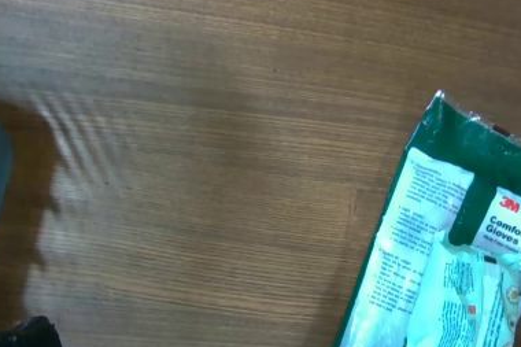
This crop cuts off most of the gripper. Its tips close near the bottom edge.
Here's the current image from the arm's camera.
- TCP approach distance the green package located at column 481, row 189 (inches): 8.6
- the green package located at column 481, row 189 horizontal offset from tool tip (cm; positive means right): +12.3
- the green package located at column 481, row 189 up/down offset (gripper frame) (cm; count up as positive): -7.5
